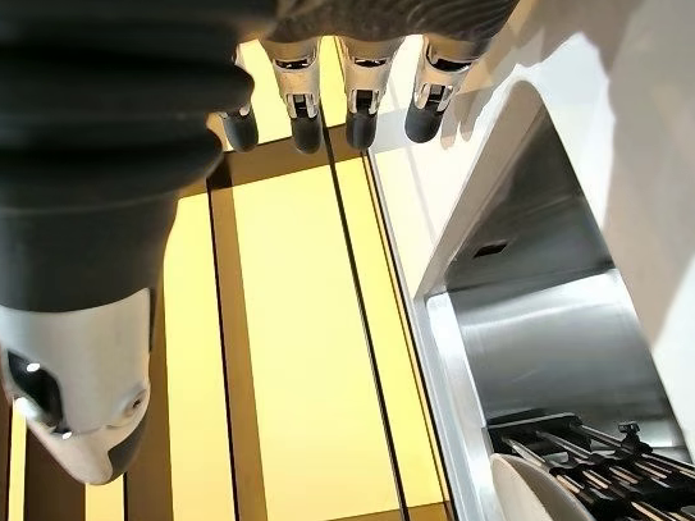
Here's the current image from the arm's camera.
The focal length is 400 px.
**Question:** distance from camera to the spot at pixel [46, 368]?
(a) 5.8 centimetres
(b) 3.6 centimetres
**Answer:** (a)

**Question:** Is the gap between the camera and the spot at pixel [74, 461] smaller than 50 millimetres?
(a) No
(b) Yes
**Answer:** (a)

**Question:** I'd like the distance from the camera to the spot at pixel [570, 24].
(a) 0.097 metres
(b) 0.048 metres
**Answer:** (a)

